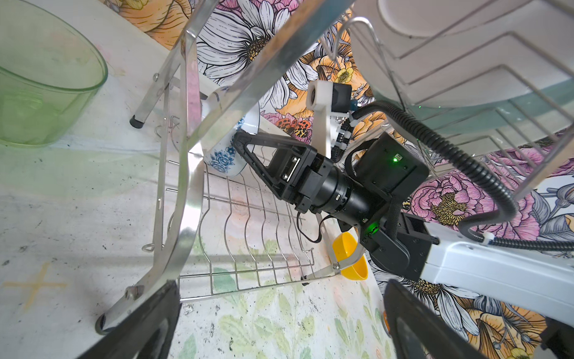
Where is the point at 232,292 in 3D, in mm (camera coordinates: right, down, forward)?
(-72, 140, 279)

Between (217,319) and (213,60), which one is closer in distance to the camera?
(217,319)

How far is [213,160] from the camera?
0.833 feet

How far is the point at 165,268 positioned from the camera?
11.9 centimetres

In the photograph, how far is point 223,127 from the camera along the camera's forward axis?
0.127 metres

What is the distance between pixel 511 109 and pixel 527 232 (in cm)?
69.8

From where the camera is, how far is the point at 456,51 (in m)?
0.121

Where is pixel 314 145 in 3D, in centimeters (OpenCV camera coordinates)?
(3.4, -4.0, 26.1)

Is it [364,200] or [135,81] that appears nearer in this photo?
[364,200]

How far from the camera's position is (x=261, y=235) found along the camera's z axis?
1.249 feet

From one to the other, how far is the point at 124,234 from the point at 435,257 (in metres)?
0.354

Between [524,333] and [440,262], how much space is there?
583 mm

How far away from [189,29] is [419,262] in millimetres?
365

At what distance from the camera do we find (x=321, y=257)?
0.511 m

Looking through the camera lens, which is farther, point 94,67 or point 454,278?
point 454,278

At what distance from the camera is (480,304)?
0.610 m

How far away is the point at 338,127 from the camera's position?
10.31 inches
